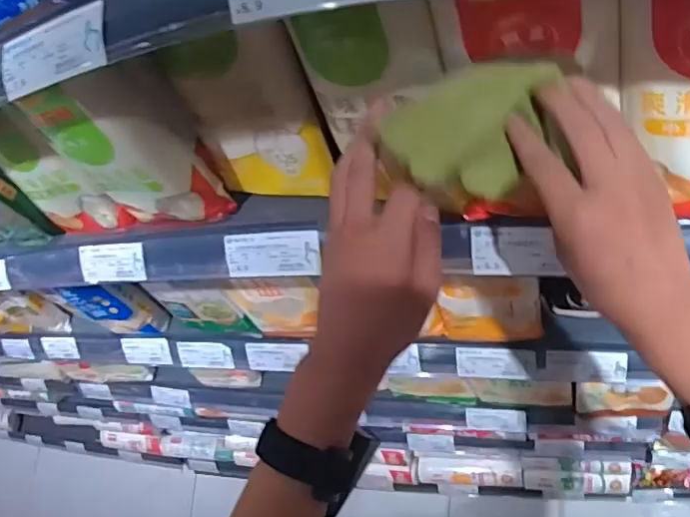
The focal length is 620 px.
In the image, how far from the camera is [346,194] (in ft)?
1.322

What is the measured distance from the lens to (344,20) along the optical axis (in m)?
0.358

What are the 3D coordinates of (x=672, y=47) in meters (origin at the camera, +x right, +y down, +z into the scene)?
(0.176, -0.130, 0.302)

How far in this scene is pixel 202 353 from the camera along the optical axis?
85.3cm

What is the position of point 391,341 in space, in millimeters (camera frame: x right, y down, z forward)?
(30, 53, 393)

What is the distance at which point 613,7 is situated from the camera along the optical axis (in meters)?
0.310

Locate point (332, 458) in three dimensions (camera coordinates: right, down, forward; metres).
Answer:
(-0.011, 0.125, 0.378)

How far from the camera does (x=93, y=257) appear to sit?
0.628 metres

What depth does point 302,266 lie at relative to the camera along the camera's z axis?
0.535 metres

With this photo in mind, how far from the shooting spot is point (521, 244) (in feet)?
1.511

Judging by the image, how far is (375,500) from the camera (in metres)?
1.485

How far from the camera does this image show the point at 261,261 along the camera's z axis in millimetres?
547
